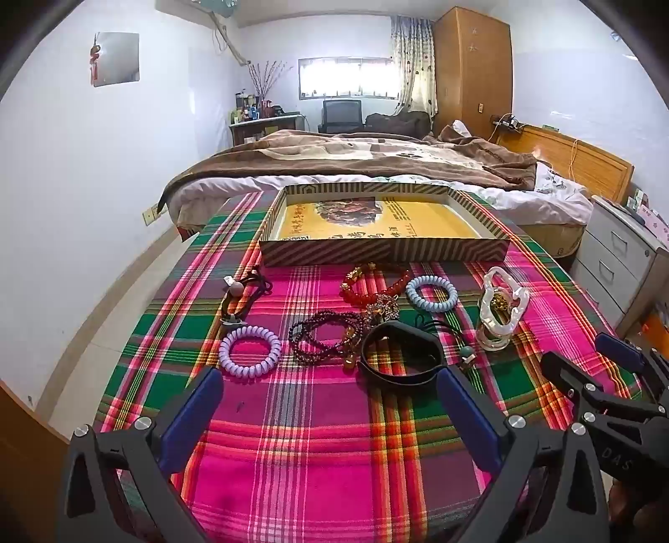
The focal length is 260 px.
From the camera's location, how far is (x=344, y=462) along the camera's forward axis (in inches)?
5.22

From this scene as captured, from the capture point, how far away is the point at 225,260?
0.317 metres

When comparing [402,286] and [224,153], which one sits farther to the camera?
[224,153]

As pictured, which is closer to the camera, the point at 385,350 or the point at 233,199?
the point at 385,350

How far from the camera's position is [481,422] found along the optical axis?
6.7cm

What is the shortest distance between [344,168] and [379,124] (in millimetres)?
1910

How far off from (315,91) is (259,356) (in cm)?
316.7

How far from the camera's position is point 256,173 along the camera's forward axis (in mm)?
807

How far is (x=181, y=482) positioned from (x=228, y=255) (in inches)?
11.13

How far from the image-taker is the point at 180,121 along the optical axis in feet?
4.510

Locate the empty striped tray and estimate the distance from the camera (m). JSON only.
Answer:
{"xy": [376, 251], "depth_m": 0.286}

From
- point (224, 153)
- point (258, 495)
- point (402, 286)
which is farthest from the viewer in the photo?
point (224, 153)

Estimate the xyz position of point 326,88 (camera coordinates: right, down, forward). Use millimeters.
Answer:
(-62, -2350, 2282)

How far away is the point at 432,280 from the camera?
10.31 inches

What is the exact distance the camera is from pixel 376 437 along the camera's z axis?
145mm

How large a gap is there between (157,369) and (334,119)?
2.967 m

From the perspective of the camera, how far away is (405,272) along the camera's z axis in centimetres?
27.3

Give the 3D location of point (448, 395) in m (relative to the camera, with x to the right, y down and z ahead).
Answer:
(0.049, 0.044, 0.095)
